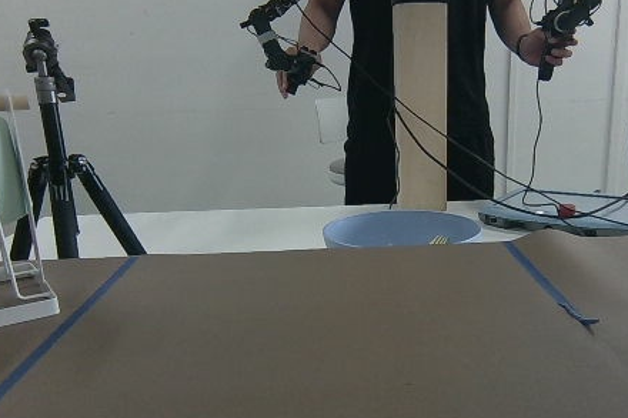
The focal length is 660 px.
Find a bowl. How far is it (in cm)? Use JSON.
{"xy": [390, 227], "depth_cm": 89.7}
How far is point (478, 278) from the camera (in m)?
0.616
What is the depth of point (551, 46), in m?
1.450
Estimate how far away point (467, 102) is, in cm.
162.0
